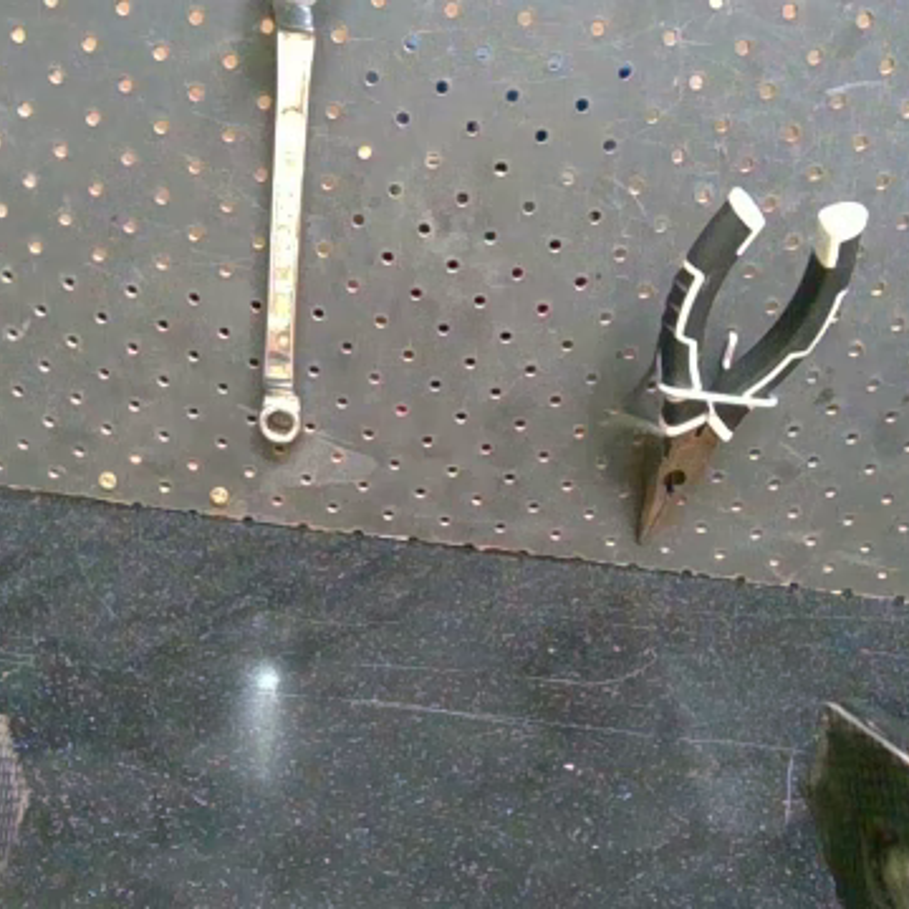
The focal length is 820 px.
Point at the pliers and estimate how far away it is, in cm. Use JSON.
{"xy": [710, 390], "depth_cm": 31.7}
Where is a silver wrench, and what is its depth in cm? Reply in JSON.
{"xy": [279, 382], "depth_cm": 35.1}
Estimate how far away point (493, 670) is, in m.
0.32
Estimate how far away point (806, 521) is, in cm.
36.9
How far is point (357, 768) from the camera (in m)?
0.27
